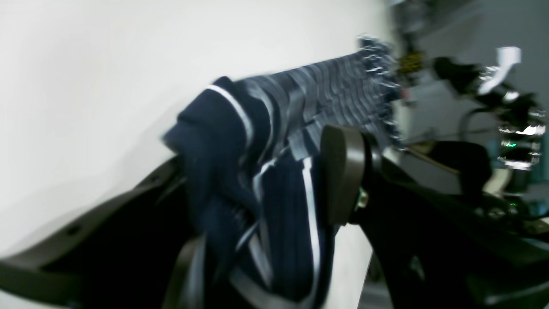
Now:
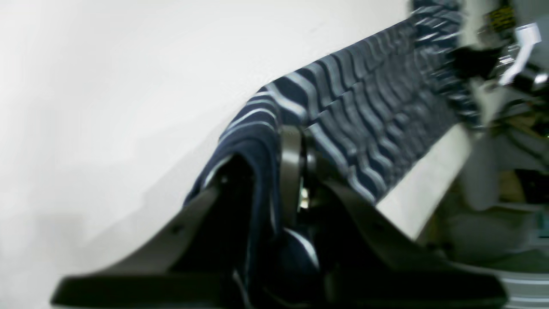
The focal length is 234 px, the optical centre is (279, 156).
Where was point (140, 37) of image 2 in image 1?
out of view
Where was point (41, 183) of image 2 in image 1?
out of view
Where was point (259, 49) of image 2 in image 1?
out of view
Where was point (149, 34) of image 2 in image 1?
out of view
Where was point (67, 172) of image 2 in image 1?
out of view
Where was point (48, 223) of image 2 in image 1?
out of view
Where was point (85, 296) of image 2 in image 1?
on the gripper
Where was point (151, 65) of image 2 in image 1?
out of view
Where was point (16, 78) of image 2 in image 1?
out of view
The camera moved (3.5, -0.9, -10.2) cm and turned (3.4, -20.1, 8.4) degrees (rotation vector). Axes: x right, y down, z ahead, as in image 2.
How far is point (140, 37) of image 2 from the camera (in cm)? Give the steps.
Same point in image 1: out of view, so can't triangulate
Depth by eye ≈ 17.0 cm
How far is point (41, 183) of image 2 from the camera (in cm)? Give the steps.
Same point in image 1: out of view, so can't triangulate
Depth by eye ≈ 14.0 cm
